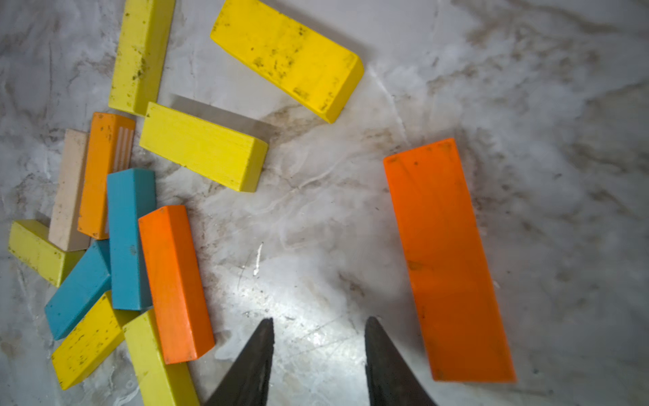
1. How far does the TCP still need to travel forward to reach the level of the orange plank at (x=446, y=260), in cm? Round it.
1cm
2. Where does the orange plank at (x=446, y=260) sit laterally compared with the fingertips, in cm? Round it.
5cm right
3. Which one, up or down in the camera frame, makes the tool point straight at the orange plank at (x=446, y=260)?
up
